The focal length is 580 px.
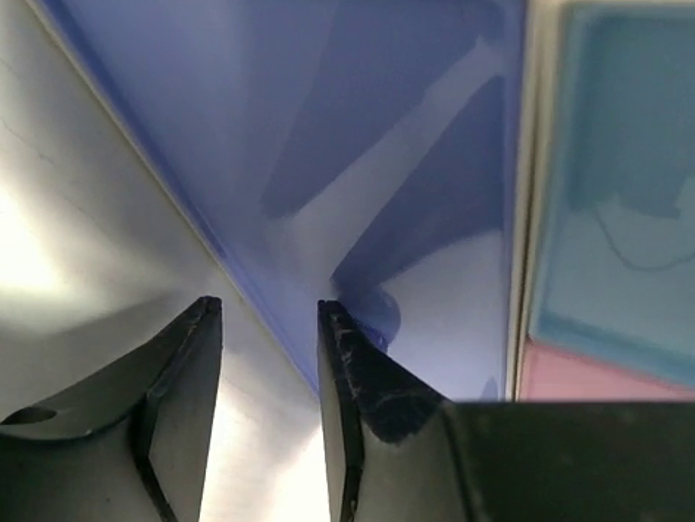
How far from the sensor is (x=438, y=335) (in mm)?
132

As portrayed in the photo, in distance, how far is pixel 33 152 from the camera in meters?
0.10

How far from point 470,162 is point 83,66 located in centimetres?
6.8

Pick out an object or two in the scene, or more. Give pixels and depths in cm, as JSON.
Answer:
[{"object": "periwinkle drawer", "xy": [272, 108], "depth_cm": 8.7}]

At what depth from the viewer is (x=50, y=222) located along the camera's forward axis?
0.346ft

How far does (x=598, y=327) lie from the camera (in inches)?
3.87

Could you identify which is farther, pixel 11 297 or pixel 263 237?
pixel 263 237

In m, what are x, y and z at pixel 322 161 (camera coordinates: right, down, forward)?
(-0.004, -0.016, 0.093)

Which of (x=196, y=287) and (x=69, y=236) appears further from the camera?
(x=196, y=287)

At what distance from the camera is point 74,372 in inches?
4.75

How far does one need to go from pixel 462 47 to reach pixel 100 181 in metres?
0.08

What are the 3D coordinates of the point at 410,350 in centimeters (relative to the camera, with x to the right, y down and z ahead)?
(1.5, 2.2, 14.7)

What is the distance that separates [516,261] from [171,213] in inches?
3.24

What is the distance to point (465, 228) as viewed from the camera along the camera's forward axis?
0.09 metres

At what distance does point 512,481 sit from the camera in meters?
0.03

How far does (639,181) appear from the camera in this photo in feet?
0.23

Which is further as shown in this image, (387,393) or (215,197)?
(215,197)
